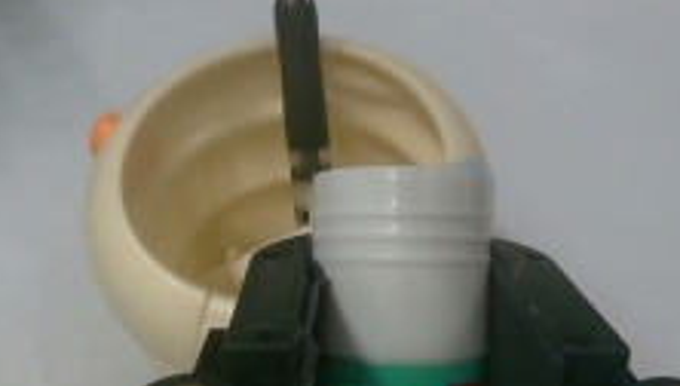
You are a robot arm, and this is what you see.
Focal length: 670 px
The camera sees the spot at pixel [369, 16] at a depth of 33.9 centimeters.
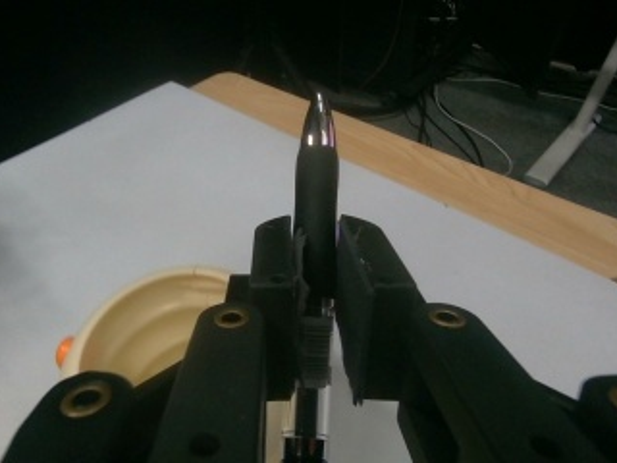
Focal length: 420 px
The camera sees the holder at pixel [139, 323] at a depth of 20.2 centimeters.
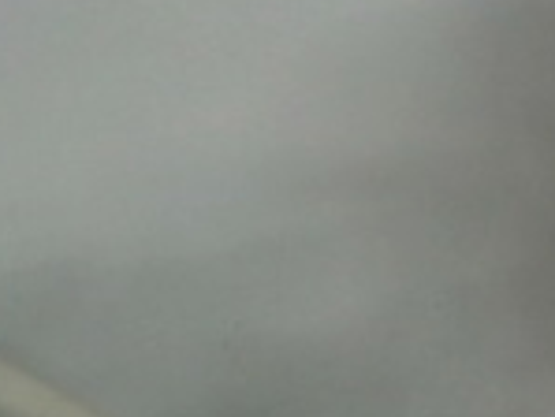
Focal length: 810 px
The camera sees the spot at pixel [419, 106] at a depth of 18.6 centimeters.
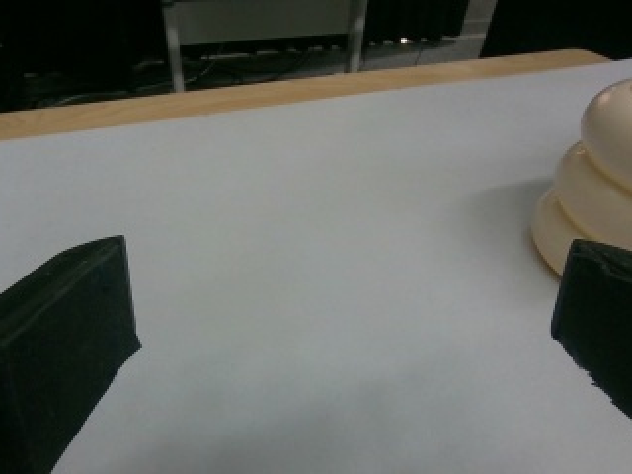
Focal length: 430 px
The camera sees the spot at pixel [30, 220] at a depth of 25.7 centimeters.
